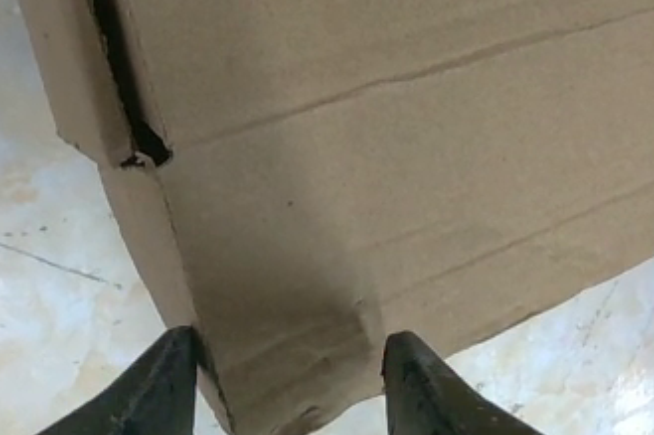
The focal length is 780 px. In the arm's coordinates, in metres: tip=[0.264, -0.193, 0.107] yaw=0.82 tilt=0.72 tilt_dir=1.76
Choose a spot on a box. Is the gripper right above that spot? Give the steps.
Box: at (408, 50)
Going straight down, the gripper lands at: (301, 351)
Gap right in the image ≈ 0.020 m
Gap up in the image ≈ 0.056 m
Image right, in the arm's axes = (cos(yaw), sin(yaw)) = (cos(0.82), sin(0.82)) = (0.682, 0.731)
Image up, in the arm's axes = (-sin(yaw), cos(yaw)) = (-0.731, 0.682)
Move = gap right × image right + gap up × image up = 0.020 × (0.682, 0.731) + 0.056 × (-0.731, 0.682) = (-0.027, 0.053) m
New position = tip + move = (0.264, -0.193) + (-0.027, 0.053) = (0.237, -0.140) m
Distance to move = √((-0.027)² + 0.053²) = 0.059 m
Lined up (within 0.02 m)? 0.059 ≥ 0.02, so no
